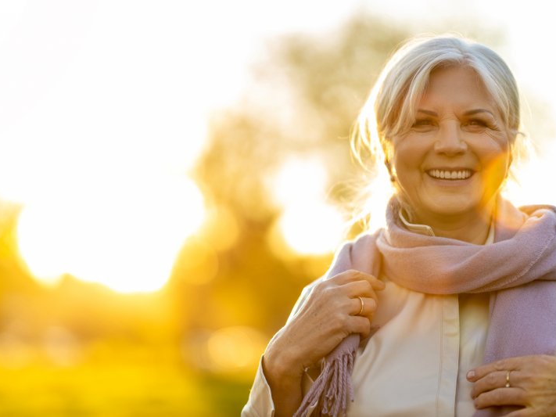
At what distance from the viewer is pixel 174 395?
1836 cm

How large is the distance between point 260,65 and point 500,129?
17.0 meters

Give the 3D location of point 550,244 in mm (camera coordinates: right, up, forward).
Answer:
(956, -126, 3278)

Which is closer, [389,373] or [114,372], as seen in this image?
[389,373]

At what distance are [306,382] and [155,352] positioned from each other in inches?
1442

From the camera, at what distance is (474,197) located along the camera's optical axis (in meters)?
3.43

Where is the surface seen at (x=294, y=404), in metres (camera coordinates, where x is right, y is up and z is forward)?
(0.06, -0.74, 3.52)

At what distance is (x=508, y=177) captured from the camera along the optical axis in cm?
377

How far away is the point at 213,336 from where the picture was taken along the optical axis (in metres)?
56.2

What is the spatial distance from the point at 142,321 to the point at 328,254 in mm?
39938

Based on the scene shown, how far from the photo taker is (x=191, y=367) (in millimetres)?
31037

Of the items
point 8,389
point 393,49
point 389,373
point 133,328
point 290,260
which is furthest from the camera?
point 133,328

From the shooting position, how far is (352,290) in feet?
11.3

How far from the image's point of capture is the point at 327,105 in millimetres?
19040

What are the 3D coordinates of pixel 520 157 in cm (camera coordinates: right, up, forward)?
(99, 21, 380)

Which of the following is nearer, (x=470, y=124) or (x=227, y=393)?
(x=470, y=124)

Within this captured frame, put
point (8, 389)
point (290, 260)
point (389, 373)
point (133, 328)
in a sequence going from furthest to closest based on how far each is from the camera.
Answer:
point (133, 328) > point (290, 260) > point (8, 389) > point (389, 373)

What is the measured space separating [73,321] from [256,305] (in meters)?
37.9

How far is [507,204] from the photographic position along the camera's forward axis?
11.7 feet

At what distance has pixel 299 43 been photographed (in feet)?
63.8

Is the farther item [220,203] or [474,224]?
[220,203]

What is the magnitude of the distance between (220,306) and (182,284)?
138 inches

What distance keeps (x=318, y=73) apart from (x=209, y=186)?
22.8 ft
